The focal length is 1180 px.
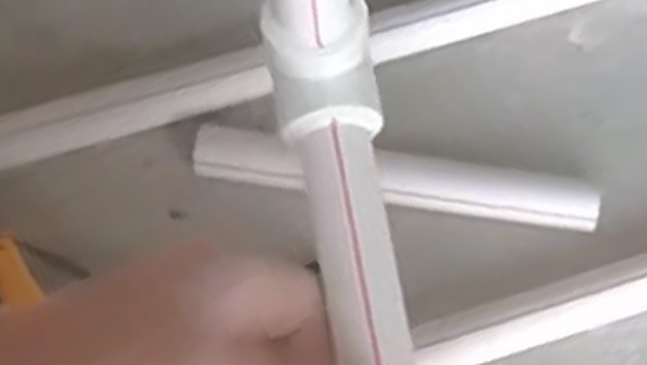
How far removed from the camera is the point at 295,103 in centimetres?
41.1

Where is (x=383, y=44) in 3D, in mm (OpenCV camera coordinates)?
(30, -69, 593)

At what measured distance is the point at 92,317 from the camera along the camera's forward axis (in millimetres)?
341

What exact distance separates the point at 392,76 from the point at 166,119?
0.115 meters

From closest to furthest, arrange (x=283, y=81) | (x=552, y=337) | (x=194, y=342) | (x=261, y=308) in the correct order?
(x=194, y=342) → (x=261, y=308) → (x=283, y=81) → (x=552, y=337)

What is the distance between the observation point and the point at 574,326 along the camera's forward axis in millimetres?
540

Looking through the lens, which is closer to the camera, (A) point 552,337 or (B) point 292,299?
(B) point 292,299

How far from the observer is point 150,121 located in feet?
1.949

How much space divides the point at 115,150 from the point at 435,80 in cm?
16.5

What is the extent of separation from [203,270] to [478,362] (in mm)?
213

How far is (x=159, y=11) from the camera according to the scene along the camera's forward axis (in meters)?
0.630

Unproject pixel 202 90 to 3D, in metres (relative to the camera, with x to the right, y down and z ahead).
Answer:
(-0.060, -0.045, 0.590)

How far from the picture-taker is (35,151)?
0.594 m

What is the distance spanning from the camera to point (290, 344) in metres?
0.395

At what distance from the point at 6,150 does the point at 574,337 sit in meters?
0.289

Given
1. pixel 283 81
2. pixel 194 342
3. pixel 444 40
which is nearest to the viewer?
pixel 194 342

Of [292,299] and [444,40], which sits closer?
[292,299]

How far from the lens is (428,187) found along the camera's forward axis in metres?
0.565

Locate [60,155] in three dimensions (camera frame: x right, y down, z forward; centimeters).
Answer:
(-13.1, -1.3, 59.9)

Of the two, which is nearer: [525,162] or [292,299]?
[292,299]

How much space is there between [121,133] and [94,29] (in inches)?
2.75

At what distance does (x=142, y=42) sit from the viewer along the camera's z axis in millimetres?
624

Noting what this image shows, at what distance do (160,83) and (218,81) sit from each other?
2.8 centimetres
